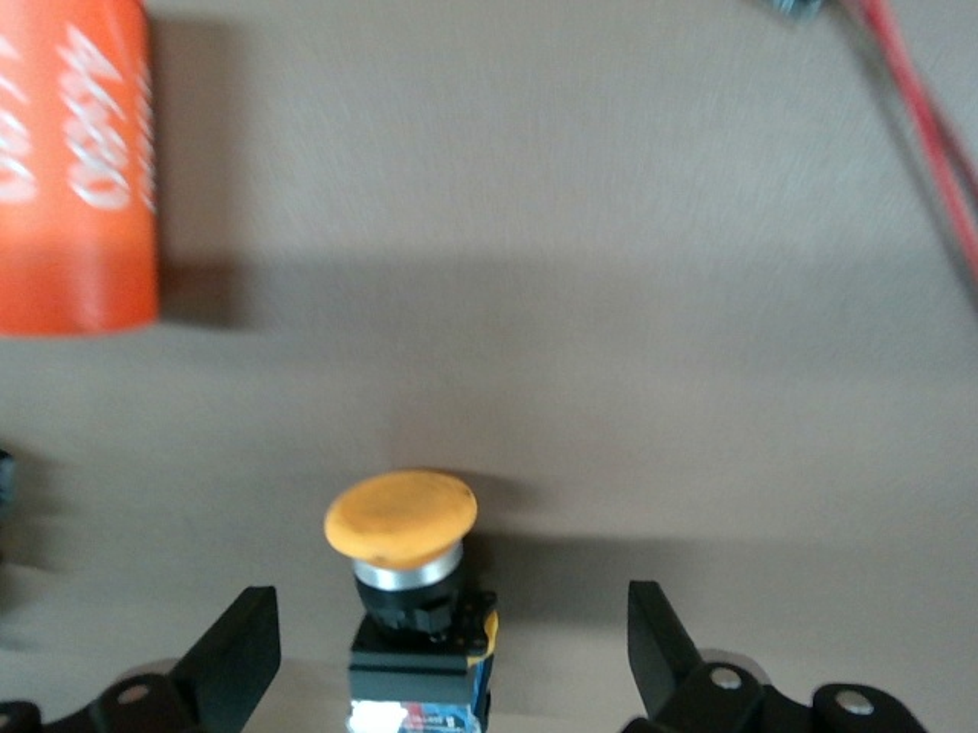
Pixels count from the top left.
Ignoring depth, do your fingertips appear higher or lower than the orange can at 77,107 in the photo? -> lower
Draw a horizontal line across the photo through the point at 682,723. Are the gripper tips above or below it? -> above
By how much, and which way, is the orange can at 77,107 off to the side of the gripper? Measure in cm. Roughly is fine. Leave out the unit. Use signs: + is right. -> -8
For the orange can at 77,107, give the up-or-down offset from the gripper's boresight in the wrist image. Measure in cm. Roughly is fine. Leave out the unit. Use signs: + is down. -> -12
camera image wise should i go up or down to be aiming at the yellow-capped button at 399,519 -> up
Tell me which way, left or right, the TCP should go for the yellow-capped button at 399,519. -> left
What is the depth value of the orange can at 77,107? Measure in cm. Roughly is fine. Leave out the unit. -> 13
